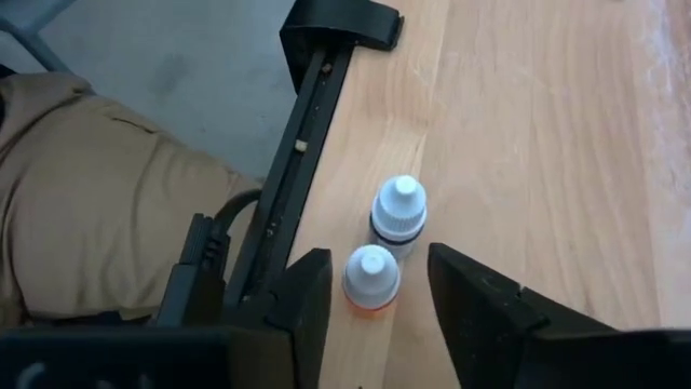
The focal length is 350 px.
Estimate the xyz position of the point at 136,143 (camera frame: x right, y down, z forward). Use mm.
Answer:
(-260, -63, 432)

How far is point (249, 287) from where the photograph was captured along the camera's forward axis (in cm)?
13.4

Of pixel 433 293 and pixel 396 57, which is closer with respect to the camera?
pixel 433 293

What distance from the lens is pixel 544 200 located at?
0.470 feet

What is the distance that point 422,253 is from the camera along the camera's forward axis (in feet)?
0.45

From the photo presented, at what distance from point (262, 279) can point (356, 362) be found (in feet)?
0.15

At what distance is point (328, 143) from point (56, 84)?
0.49 meters

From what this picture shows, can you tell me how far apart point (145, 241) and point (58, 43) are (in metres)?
1.22

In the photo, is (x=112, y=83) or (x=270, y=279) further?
(x=112, y=83)

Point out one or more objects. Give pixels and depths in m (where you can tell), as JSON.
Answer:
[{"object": "black frame rail", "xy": [308, 129], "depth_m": 0.166}, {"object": "dark ring", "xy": [396, 243]}]

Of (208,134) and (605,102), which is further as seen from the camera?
(208,134)

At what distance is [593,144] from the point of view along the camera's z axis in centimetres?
15.4

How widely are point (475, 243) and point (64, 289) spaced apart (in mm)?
470

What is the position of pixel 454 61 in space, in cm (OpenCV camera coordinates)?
(5.3, -6.6, 17.4)

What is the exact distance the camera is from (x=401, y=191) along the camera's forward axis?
0.10 meters

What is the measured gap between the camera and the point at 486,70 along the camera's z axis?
0.563 ft

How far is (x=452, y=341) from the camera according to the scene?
89 millimetres

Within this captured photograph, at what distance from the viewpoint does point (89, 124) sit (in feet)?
1.41
